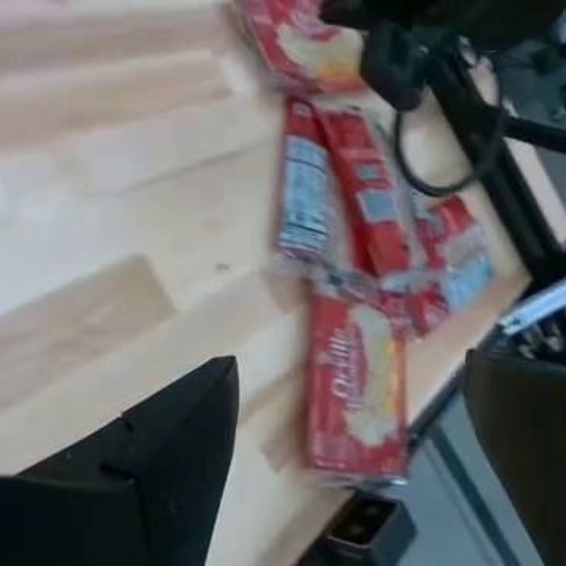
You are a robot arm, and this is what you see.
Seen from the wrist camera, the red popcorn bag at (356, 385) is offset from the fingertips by 33 mm right.
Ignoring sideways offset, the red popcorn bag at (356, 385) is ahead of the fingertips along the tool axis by 279 mm.
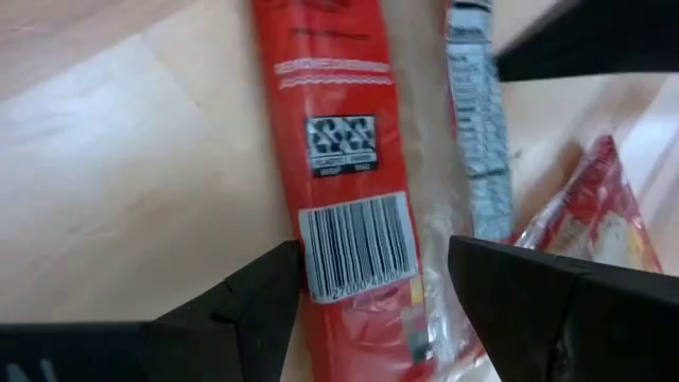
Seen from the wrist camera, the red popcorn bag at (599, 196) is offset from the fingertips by 138 mm right.
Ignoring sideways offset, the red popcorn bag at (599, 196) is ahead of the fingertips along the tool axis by 88 mm.
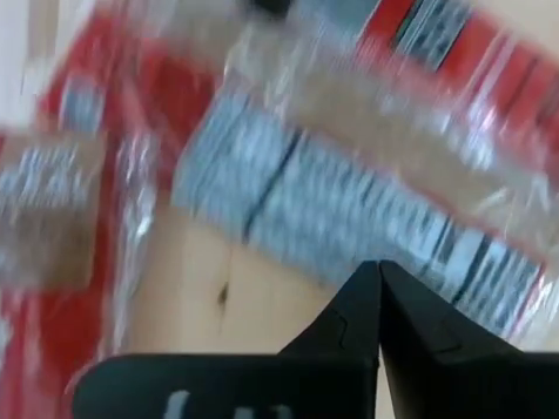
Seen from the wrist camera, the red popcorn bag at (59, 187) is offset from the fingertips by 101 mm left.
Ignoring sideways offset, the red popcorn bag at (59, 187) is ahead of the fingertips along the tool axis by 22 mm.
